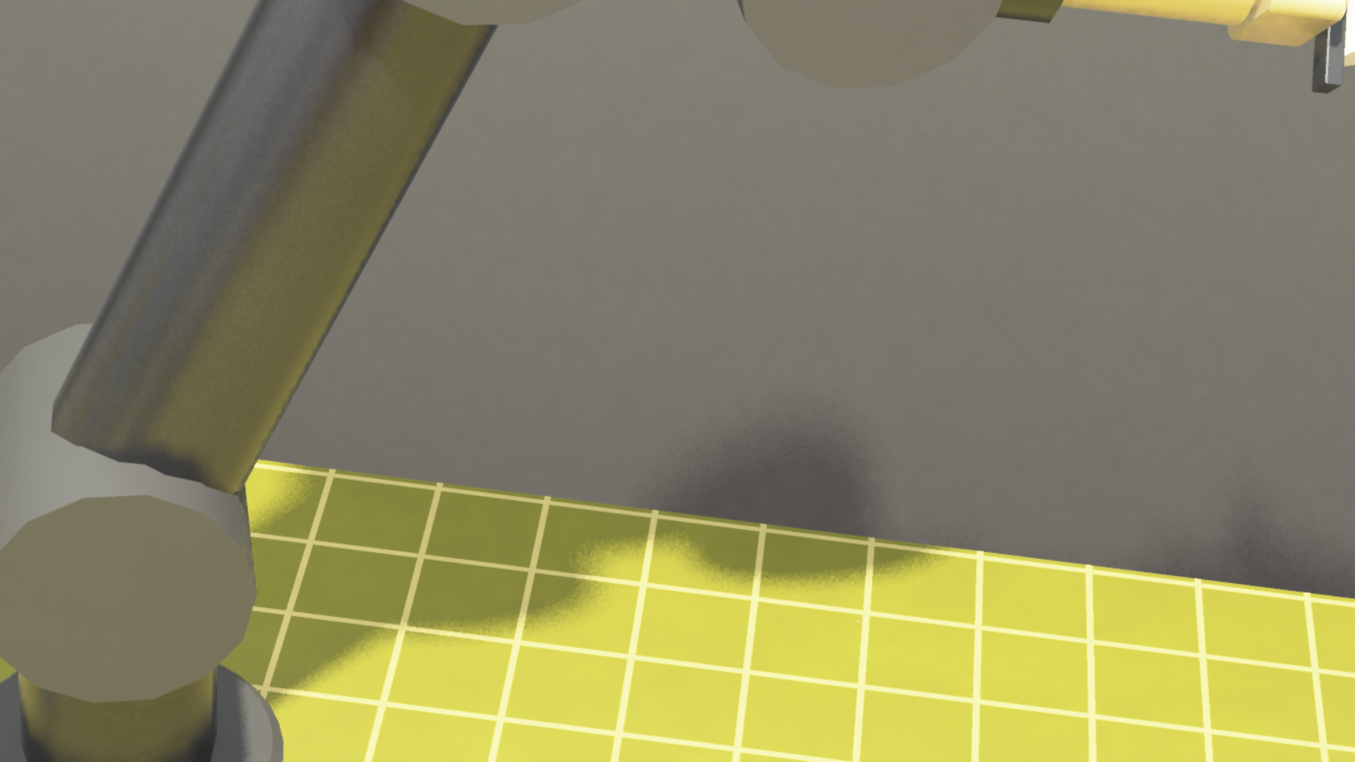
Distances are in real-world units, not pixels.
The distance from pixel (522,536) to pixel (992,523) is 0.32 meters.
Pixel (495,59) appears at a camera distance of 1.40 meters.
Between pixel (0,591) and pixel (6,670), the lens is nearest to pixel (0,591).
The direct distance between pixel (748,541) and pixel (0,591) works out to 0.38 meters.
